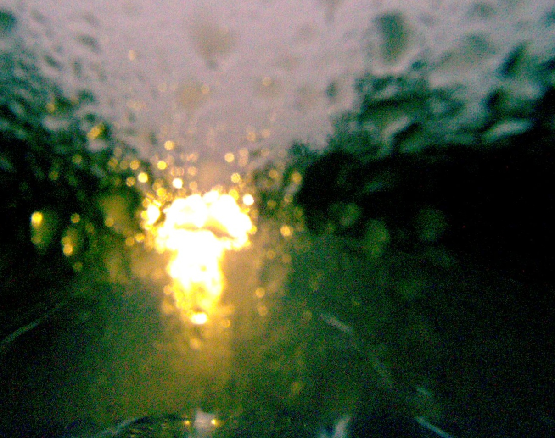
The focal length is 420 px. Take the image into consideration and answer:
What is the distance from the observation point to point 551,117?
13.8 m

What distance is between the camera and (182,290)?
775cm

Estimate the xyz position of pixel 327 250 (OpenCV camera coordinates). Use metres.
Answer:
(1.55, 1.02, 14.24)

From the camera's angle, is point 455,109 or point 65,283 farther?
point 455,109

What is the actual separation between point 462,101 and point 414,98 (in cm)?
480

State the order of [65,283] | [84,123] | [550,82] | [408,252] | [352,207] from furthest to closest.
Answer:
[84,123], [352,207], [550,82], [408,252], [65,283]

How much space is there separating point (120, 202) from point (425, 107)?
28585mm

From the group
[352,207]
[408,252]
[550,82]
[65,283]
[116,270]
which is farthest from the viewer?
[352,207]

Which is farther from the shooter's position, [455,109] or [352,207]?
[455,109]

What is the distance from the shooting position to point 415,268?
34.8 feet

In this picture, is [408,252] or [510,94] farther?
[510,94]

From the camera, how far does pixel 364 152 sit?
102 ft

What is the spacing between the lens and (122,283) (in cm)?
852

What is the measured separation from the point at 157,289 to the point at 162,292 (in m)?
0.21

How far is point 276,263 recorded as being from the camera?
1127 centimetres

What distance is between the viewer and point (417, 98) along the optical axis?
103ft

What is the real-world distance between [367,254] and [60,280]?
8.44m

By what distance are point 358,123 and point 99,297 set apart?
97.5ft

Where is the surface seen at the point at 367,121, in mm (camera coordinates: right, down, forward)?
(6291, -7018, 31602)

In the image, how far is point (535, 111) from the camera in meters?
14.7

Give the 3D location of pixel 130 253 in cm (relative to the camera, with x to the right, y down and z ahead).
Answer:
(-519, 122, 1404)

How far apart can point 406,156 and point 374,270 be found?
63.5ft

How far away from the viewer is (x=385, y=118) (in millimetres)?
32969
